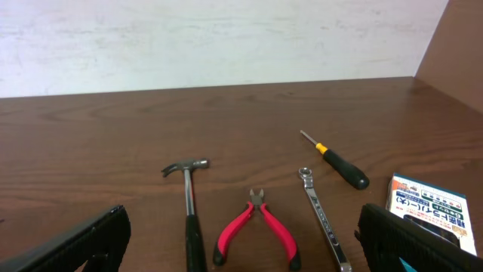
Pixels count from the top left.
> How far is the silver wrench from where the fingertips are?
0.268 m
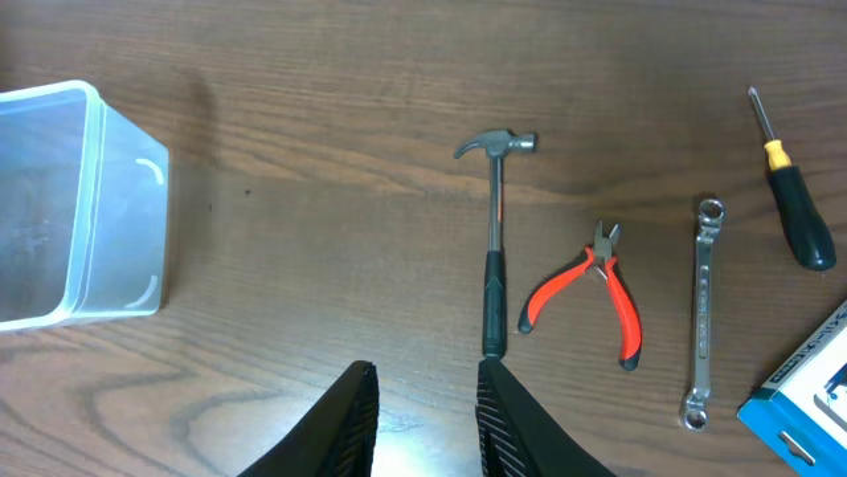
> How far is the yellow-and-black screwdriver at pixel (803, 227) from where the fingertips are?
0.345 m
